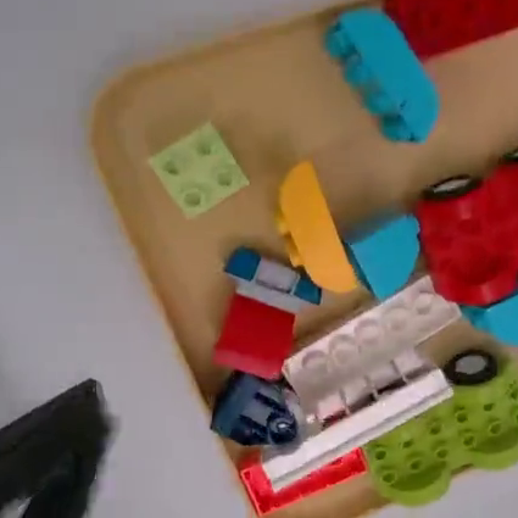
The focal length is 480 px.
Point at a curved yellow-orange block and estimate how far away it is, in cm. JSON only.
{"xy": [313, 227], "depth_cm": 21.2}
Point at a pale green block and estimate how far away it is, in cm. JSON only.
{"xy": [199, 171], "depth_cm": 21.1}
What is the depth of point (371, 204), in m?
0.25
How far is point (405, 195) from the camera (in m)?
0.25
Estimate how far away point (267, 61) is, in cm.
22.5
